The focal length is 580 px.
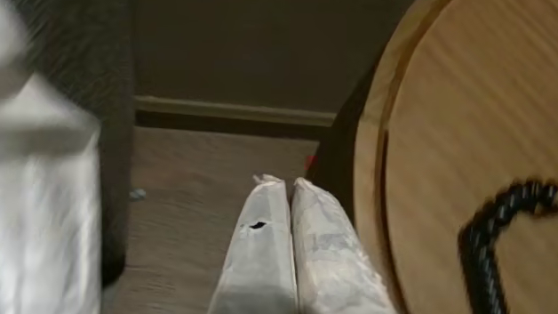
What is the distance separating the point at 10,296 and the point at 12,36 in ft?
0.38

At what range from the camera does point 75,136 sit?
22.7cm

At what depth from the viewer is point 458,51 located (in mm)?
359

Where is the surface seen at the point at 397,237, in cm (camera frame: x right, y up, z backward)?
(6.2, -4.2, -30.6)

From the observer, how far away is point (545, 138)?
347 mm

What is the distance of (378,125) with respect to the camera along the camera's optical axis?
0.33 metres

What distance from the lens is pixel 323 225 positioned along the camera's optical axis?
0.383 feet

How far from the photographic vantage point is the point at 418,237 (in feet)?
1.01

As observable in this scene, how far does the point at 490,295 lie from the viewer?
29.7 centimetres

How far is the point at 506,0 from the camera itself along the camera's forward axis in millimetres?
381

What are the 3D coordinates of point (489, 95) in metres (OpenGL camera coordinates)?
(0.121, 0.034, -0.351)

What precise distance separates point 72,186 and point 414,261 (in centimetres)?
17.5

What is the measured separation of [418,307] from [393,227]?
0.04 metres

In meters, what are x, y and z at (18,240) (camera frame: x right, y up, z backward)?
(-0.109, -0.034, -0.232)

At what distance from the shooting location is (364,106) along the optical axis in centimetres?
32.7
